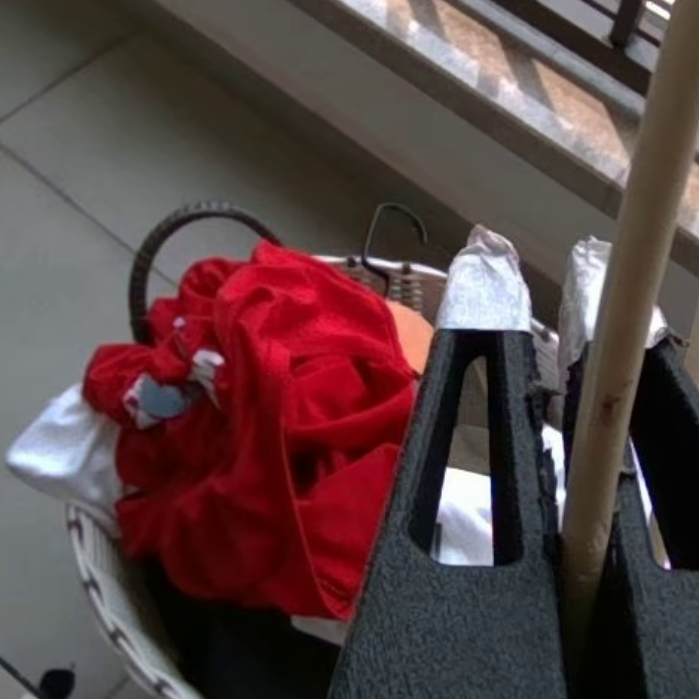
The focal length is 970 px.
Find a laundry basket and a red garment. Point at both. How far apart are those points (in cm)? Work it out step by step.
Laundry basket: at (406, 283), depth ≈ 72.8 cm
Red garment: at (255, 476), depth ≈ 53.7 cm
Gap in the image plane ≈ 13.3 cm
Depth gap = 72.8 − 53.7 = 19.1 cm
Straight-line distance = √(gap in the image plane² + depth gap²) = √(13.3² + 19.1²) = 23.3 cm
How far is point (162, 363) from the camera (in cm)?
57.0
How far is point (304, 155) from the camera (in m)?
1.19
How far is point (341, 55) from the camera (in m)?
1.01
